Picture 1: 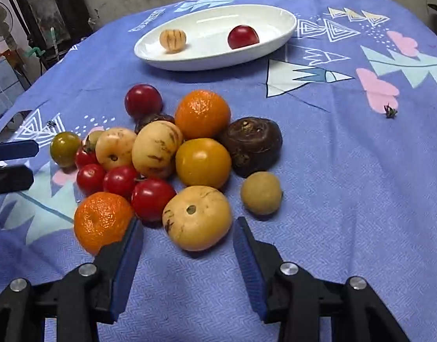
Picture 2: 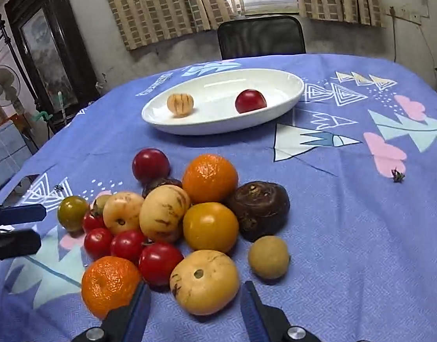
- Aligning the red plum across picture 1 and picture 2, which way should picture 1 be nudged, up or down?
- Down.
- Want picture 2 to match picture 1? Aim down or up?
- Down.
